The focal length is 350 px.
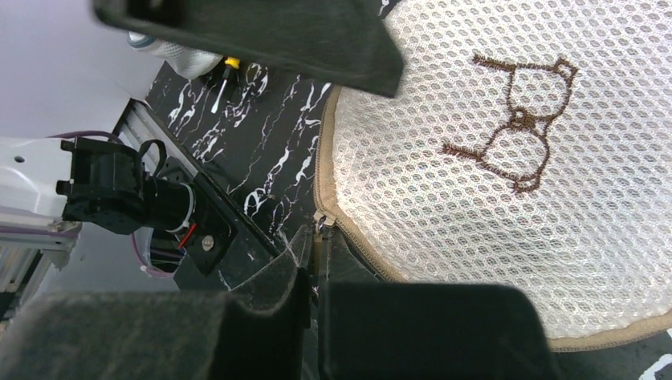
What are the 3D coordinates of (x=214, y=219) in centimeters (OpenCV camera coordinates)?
(-14.7, 3.5, 42.1)

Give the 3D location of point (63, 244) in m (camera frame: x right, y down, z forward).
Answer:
(-0.509, 0.101, 0.644)

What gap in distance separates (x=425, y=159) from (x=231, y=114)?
0.380m

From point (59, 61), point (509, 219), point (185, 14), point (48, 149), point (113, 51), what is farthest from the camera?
point (113, 51)

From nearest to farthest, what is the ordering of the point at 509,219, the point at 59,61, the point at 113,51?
the point at 509,219
the point at 59,61
the point at 113,51

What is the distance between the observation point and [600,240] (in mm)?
121

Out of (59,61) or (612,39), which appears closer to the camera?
(612,39)

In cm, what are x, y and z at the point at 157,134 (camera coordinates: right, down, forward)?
(-28.7, -9.0, 55.9)

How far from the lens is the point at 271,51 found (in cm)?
10.2

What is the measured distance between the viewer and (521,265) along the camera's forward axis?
0.403ft

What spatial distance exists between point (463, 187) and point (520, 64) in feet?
0.179

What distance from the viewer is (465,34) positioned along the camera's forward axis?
0.141m

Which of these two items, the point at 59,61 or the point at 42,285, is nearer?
the point at 59,61

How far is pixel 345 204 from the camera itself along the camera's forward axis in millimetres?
136

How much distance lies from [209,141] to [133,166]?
0.391 feet

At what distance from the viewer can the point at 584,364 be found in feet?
0.676

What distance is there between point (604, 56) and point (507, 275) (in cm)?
9.2

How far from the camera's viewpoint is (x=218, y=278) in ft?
1.319

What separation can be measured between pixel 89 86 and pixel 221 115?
0.291 meters

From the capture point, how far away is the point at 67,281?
61.7 cm

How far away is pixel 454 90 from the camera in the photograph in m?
0.138

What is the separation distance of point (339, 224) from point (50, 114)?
0.652 meters
